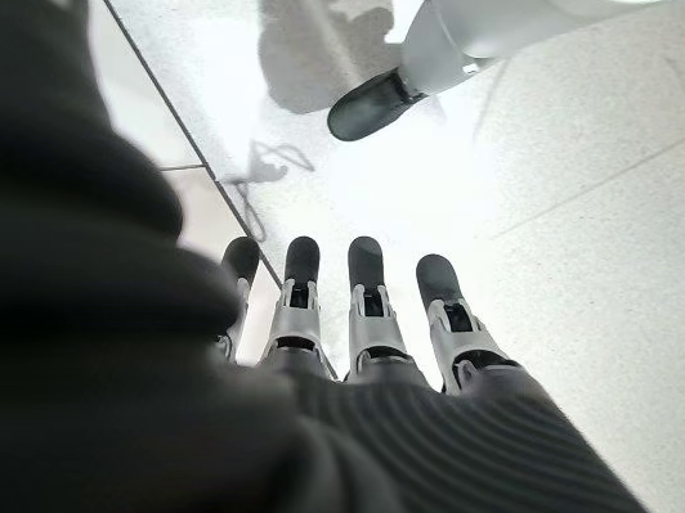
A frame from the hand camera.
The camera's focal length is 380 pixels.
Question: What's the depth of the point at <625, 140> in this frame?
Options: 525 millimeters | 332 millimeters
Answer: 525 millimeters

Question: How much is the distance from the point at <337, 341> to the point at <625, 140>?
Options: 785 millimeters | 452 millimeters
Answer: 452 millimeters

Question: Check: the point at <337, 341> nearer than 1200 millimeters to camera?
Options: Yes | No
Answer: Yes

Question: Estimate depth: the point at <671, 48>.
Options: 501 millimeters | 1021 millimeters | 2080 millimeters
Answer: 501 millimeters

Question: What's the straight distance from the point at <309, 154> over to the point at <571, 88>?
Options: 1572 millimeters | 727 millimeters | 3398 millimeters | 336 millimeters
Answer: 336 millimeters

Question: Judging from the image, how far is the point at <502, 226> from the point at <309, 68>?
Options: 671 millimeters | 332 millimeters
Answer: 332 millimeters

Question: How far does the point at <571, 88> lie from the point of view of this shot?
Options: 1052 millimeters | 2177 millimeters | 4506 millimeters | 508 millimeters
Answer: 508 millimeters

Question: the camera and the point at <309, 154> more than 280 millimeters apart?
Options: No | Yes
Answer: Yes

